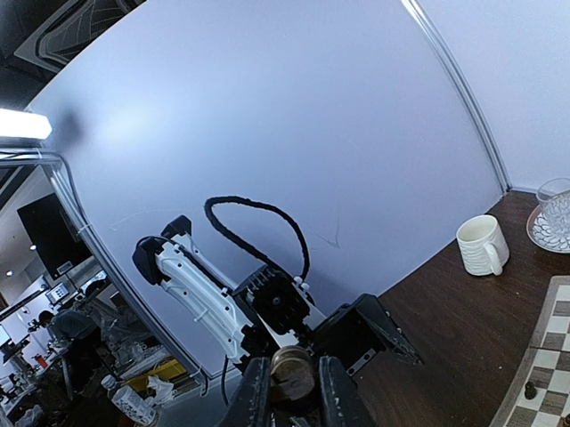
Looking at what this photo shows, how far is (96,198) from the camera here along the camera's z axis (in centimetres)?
64.2

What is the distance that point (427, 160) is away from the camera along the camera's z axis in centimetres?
71.0

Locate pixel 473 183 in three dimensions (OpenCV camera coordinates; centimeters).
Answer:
(51.2, -7.7, 73.2)

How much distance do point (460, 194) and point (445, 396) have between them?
55.6cm

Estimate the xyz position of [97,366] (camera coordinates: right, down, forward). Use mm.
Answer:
(-2290, 1860, 2772)

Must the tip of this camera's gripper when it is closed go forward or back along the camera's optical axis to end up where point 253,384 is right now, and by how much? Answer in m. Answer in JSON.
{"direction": "back", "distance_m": 0.019}

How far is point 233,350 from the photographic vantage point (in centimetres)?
45.9

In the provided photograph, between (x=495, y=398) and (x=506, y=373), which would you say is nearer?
(x=495, y=398)

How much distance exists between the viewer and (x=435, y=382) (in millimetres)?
374

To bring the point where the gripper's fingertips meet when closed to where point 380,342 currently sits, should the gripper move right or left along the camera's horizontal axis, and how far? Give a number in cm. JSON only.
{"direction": "right", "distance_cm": 8.6}

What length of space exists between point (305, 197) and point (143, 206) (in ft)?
1.259

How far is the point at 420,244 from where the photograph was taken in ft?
2.429

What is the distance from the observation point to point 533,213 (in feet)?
1.598

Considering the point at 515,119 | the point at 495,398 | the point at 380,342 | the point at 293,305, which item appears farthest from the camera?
the point at 515,119

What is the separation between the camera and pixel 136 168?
2.109ft

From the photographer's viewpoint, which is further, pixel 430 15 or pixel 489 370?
pixel 430 15

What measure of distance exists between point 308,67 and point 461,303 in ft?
1.971

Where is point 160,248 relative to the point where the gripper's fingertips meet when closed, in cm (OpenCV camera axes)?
(-18.7, -0.1, 31.6)

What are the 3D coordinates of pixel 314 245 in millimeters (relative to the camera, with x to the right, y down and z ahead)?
(60, 82, 713)

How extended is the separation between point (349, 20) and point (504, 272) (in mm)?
668

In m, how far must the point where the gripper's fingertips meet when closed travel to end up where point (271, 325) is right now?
0.149

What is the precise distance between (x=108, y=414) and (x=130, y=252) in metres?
2.441

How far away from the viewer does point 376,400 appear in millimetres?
410

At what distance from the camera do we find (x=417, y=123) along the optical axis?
2.271 feet

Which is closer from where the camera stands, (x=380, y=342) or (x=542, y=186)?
(x=380, y=342)

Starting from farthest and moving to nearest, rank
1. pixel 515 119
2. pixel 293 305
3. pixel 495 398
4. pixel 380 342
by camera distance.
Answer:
pixel 515 119
pixel 495 398
pixel 380 342
pixel 293 305

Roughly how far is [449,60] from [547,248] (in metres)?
0.537
